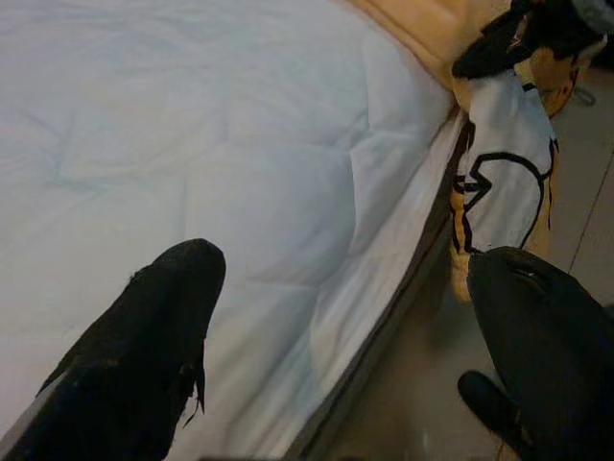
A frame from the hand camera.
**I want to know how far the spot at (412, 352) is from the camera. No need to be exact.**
0.82 metres

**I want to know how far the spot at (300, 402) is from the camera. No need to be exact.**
0.25 metres

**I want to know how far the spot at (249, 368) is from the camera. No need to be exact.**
0.23 metres

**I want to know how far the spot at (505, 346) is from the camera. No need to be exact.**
0.08 metres

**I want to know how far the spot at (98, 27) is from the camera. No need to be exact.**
0.36 metres

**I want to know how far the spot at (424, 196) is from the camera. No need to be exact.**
0.31 metres

